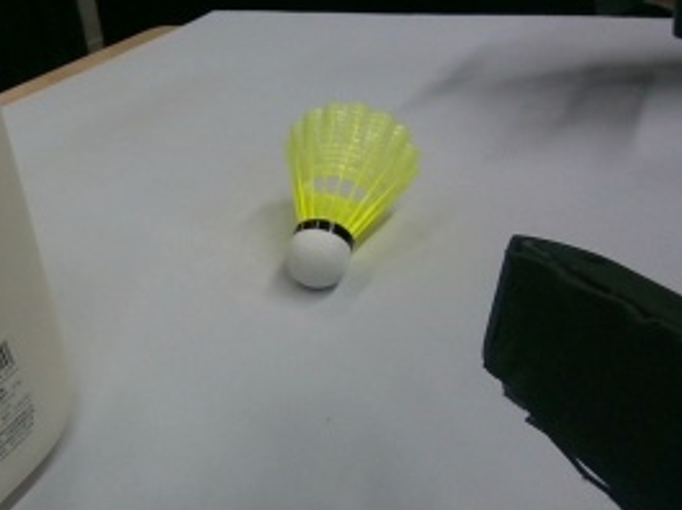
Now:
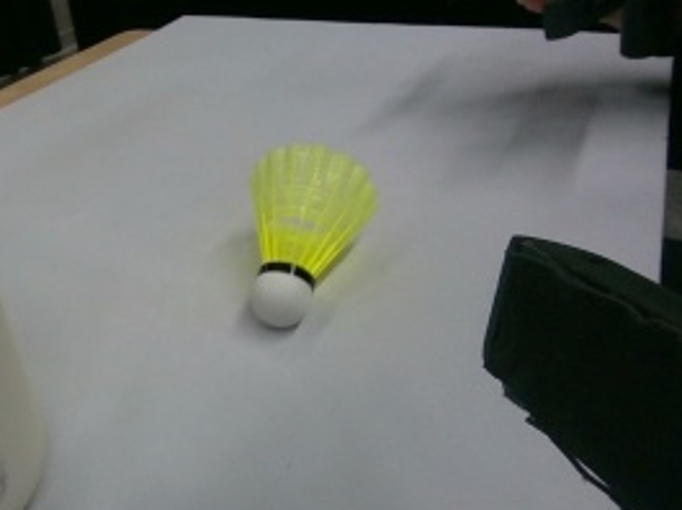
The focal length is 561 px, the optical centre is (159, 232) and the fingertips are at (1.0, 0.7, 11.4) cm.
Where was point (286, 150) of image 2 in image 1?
[324, 110]
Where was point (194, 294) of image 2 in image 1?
[227, 257]
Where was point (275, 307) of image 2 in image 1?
[312, 267]
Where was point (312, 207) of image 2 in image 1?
[351, 165]
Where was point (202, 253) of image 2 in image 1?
[235, 220]
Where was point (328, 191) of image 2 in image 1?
[367, 150]
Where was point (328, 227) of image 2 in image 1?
[367, 187]
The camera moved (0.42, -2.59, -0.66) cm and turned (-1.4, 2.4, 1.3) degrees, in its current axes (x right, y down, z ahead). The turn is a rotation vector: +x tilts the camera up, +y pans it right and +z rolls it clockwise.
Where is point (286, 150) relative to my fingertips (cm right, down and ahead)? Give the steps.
Same point in image 1: (324, 110)
Lens distortion: small
With the camera's turn undone = (324, 110) rotated by (1.4, -2.4, -1.3) degrees = (297, 94)
Parallax in y = 94 - 150 = -56 px
Pixels from centre = 94 - 232 = -138 px
Depth = (focal length · move down - pixels from centre · move ahead) / parallax = (561 · (-2.59) - (-138) · (-0.66)) / (-56) = (-1452.99 - 91.08) / (-56) = -1544.07 / (-56) = 27.6 cm
Right of the camera = (x - centre x) · depth / focal length = (286 - 159) · 27.6 / 561 = 6.2 cm
Down from the camera = (y - centre y) · depth / focal length = (150 - 232) · 27.6 / 561 = -4.0 cm
Offset = (right, down, depth) - fingertips = (6.2, -4.0, 27.6) - (1.0, 0.7, 11.4) = (5.2, -4.7, 16.2) cm
Would the fingertips close on that exact spot? no
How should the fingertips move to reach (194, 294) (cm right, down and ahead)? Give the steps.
Same point in image 1: (227, 257)
Lens distortion: small
With the camera's turn undone = (227, 257) rotated by (1.4, -2.4, -1.3) degrees = (204, 242)
Parallax in y = 242 - 294 = -52 px
Pixels from centre = 242 - 232 = 10 px
Depth = (focal length · move down - pixels from centre · move ahead) / parallax = (561 · (-2.59) - 10 · (-0.66)) / (-52) = (-1452.99 - (-6.6)) / (-52) = -1446.39 / (-52) = 27.8 cm
Right of the camera = (x - centre x) · depth / focal length = (194 - 159) · 27.8 / 561 = 1.7 cm
Down from the camera = (y - centre y) · depth / focal length = (294 - 232) · 27.8 / 561 = 3.1 cm
Offset = (right, down, depth) - fingertips = (1.7, 3.1, 27.8) - (1.0, 0.7, 11.4) = (0.7, 2.4, 16.4) cm
Would the fingertips close on that exact spot? no
